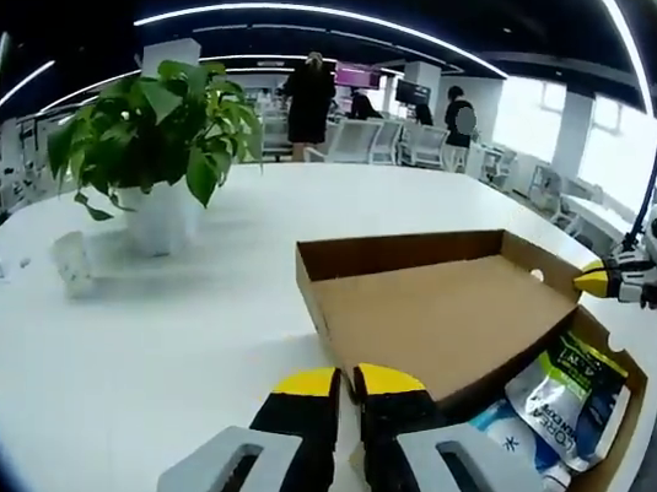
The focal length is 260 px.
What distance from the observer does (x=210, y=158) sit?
30.6cm

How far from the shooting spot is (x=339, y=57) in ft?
17.508

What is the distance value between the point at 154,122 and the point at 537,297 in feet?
1.566

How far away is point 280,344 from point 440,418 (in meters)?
0.221

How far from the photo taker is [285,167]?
2.817ft

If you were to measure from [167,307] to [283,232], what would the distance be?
0.801 feet

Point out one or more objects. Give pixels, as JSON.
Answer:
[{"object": "worktop", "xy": [132, 352]}]

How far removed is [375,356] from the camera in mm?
159

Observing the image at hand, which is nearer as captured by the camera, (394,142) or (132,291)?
(132,291)

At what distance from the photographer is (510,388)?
147 millimetres

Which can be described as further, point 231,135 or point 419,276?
point 231,135

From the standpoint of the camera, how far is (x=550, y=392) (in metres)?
0.135

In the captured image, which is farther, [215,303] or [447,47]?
[447,47]

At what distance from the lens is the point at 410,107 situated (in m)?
3.472

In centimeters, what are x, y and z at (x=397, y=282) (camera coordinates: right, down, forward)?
(6.5, 3.5, 23.7)

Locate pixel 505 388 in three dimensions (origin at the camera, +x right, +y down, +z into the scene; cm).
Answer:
(13.8, 11.4, 14.7)

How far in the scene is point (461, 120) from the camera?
110.82 inches

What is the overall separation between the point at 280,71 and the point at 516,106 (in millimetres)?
5554
